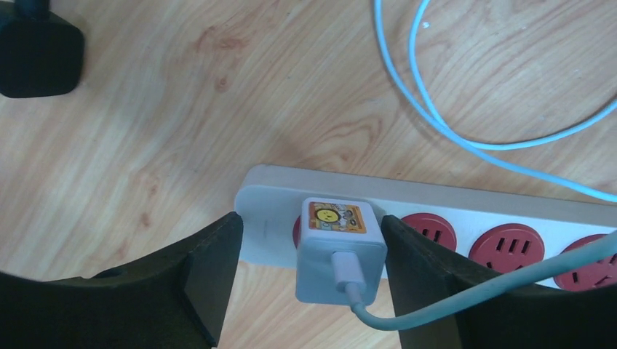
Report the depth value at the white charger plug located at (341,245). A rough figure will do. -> 112 mm
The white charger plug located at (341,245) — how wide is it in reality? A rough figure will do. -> 33 mm
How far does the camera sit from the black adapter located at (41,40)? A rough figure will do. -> 130 mm
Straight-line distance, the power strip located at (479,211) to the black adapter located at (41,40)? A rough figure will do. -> 210 mm
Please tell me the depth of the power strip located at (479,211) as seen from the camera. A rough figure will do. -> 153 mm
